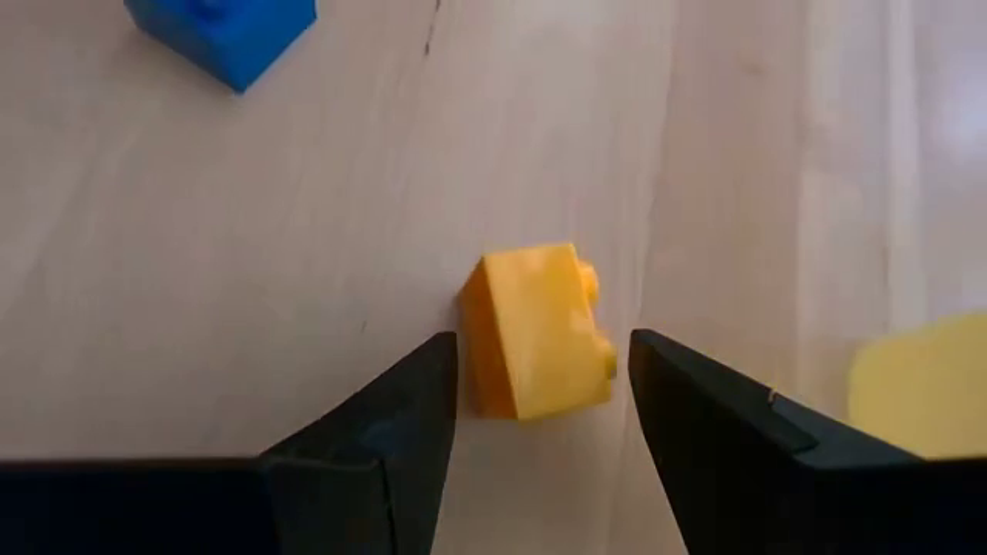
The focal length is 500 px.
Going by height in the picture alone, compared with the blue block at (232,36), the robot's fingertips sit lower.
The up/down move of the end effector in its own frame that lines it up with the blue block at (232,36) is 2.7 inches up.
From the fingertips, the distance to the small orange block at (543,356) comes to 0.6 inches.
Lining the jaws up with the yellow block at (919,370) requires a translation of 3.8 inches to the right and 0.4 inches down.
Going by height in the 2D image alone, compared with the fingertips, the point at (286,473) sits lower.
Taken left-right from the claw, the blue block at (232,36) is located 2.8 inches to the left.
